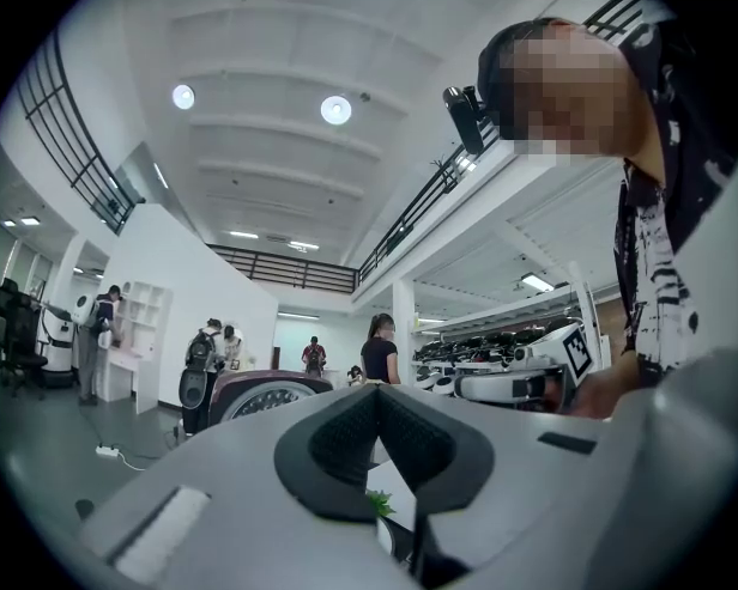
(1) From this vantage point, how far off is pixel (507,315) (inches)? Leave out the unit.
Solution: 53.3
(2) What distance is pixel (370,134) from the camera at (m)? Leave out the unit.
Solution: 3.698
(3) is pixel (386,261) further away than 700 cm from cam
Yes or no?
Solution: No.
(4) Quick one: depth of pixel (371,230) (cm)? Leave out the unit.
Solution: 604.2
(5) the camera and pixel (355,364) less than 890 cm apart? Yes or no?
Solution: Yes.
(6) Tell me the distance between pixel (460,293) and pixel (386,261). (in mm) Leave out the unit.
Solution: 2027
